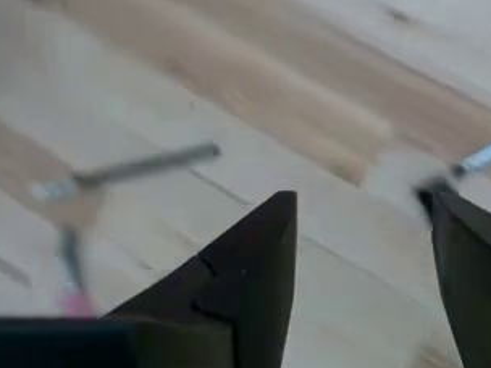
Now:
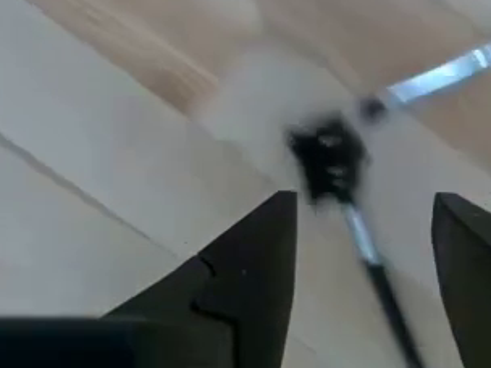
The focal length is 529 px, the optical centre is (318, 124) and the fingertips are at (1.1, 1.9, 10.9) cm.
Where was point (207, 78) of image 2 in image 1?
[366, 165]
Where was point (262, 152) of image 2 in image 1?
[403, 204]
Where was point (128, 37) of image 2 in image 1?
[320, 148]
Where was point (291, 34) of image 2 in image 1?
[409, 136]
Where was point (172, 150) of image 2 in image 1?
[351, 207]
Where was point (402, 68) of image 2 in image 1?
[472, 147]
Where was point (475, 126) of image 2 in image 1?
out of view
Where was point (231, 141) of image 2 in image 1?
[384, 198]
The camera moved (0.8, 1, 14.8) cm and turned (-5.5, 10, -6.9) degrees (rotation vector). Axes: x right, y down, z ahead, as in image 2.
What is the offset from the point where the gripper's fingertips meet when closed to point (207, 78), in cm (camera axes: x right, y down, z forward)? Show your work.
Same point in image 1: (366, 165)
Lens distortion: small
Corrected for the turn = (366, 165) rotated by (5.5, -10, 6.9) degrees = (271, 114)
Shift in x = 271 − 207 = 64 px
Pixels from centre = 271 − 318 = -47 px
Depth = (focal length × move right − pixels from centre × move ahead) / shift = (529 × 0.8 − (-47) × 14.8) / 64 = (423.2 − (-695.6)) / 64 = 1118.8 / 64 = 17.5 cm
Right of the camera = (x − centre x) × depth / focal length = (207 − 318) × 17.5 / 529 = -3.7 cm
Down from the camera = (y − centre y) × depth / focal length = (78 − 124) × 17.5 / 529 = -1.5 cm
Offset = (right, down, depth) − fingertips = (-3.7, -1.5, 17.5) − (1.1, 1.9, 10.9) = (-4.8, -3.4, 6.6) cm
Between the fingers? no
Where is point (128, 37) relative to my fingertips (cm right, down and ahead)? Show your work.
Same point in image 1: (320, 148)
Lens distortion: small
Corrected for the turn = (320, 148) rotated by (5.5, -10, 6.9) degrees = (227, 92)
Shift in x = 227 − 128 = 99 px
Pixels from centre = 227 − 318 = -91 px
Depth = (focal length × move right − pixels from centre × move ahead) / shift = (529 × 0.8 − (-91) × 14.8) / 99 = (423.2 − (-1346.8)) / 99 = 1770 / 99 = 17.9 cm
Right of the camera = (x − centre x) × depth / focal length = (128 − 318) × 17.9 / 529 = -6.4 cm
Down from the camera = (y − centre y) × depth / focal length = (37 − 124) × 17.9 / 529 = -2.9 cm
Offset = (right, down, depth) − fingertips = (-6.4, -2.9, 17.9) − (1.1, 1.9, 10.9) = (-7.5, -4.8, 7.0) cm
Between the fingers? no
